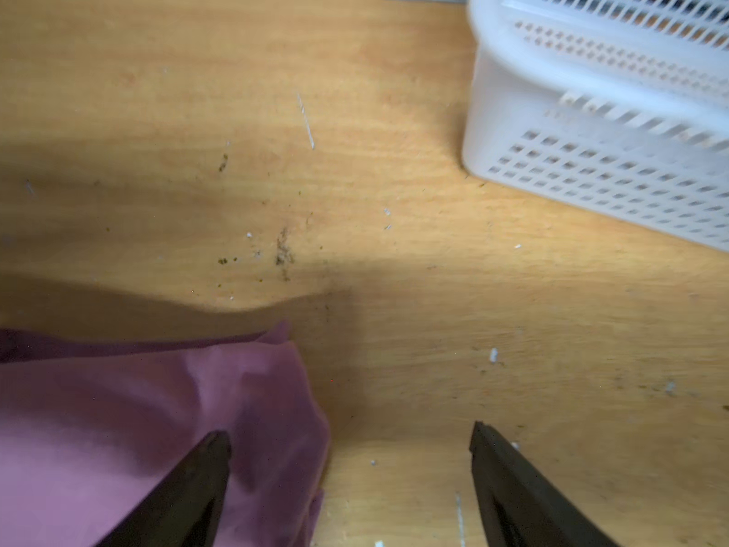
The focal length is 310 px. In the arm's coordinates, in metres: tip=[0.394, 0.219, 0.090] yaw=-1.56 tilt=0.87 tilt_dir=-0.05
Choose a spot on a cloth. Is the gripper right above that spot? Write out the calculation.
Cloth: at (38, 437)
Going straight down, the gripper lands at: (331, 433)
Offset right in the picture ≈ -0.125 m
Offset up in the picture ≈ -0.002 m
Picture right, in the arm's axes = (cos(yaw), sin(yaw)) = (cos(-1.56), sin(-1.56)) = (0.011, -1.000)
Picture up, in the arm's axes = (-sin(yaw), cos(yaw)) = (1.000, 0.011)
Move = offset right · picture right + offset up · picture up = -0.125 · (0.011, -1.000) + (-0.002) · (1.000, 0.011) = (-0.003, 0.125) m
New position = tip + move = (0.394, 0.219) + (-0.003, 0.125) = (0.391, 0.344) m
Length of the move = √((-0.003)² + 0.125²) = 0.125 m
Lined up (within 0.02 m)? 0.125 ≥ 0.02, so no
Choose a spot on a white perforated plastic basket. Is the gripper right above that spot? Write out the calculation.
White perforated plastic basket: at (630, 67)
Going straight down, the gripper lands at: (331, 433)
Offset right in the picture ≈ 0.264 m
Offset up in the picture ≈ 0.281 m
Picture right, in the arm's axes = (cos(yaw), sin(yaw)) = (cos(-1.56), sin(-1.56)) = (0.011, -1.000)
Picture up, in the arm's axes = (-sin(yaw), cos(yaw)) = (1.000, 0.011)
Move = offset right · picture right + offset up · picture up = 0.264 · (0.011, -1.000) + 0.281 · (1.000, 0.011) = (0.284, -0.261) m
New position = tip + move = (0.394, 0.219) + (0.284, -0.261) = (0.678, -0.042) m
Length of the move = √(0.284² + (-0.261)²) = 0.386 m
Lined up (within 0.02 m)? 0.386 ≥ 0.02, so no
